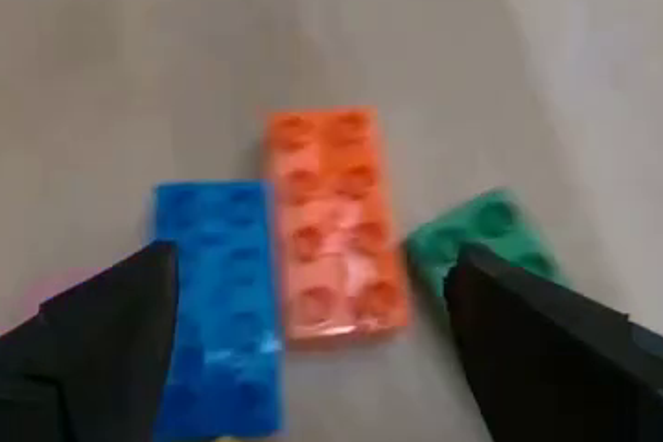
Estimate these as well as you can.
Camera's view: is leftward or rightward the way to push the blue block at (220,398) so it ends up touching the orange block at (343,277)?
Answer:
Rightward
Once the photo is flipped top to bottom, which side of the frame holds the blue block at (220,398), left or right?
Answer:
Left
If the orange block at (343,277) tows the green block at (487,221) behind it, which way is the pair heading in the image, right or left?
Answer:
Left
